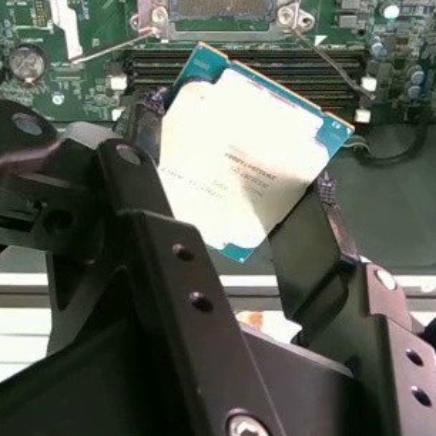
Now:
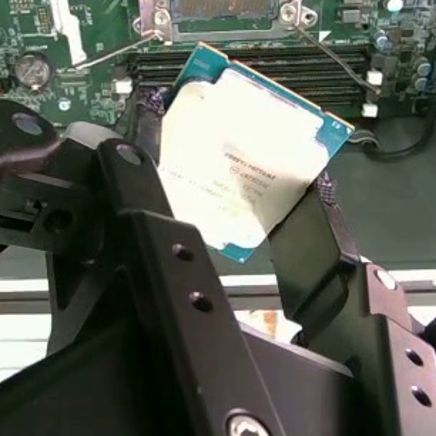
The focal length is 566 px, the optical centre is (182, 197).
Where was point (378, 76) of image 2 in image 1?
[372, 82]
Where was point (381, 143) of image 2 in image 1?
[372, 149]
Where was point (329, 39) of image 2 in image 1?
[325, 43]
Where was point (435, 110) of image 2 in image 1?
[427, 118]
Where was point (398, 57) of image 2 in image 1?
[392, 64]
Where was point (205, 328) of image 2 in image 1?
on the gripper
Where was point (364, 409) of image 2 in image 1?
on the gripper
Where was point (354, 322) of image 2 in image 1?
on the gripper
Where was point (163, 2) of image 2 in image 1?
out of view
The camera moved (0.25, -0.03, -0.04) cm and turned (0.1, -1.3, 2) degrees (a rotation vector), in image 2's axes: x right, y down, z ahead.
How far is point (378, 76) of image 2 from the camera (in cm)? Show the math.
In image 1: (372, 82)
Lens distortion: small
Without the rotation = (372, 82) rotated by (-0.1, 1.3, -2) degrees = (382, 75)
Shift in x = 382 - 378 = 4 px, too small to triangulate
Estimated depth ≈ 31.3 cm
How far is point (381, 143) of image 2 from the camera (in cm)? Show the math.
In image 1: (372, 149)
Lens distortion: small
Without the rotation = (372, 149) rotated by (-0.1, 1.3, -2) degrees = (385, 143)
Shift in x = 385 - 381 = 4 px, too small to triangulate
Estimated depth ≈ 33.0 cm
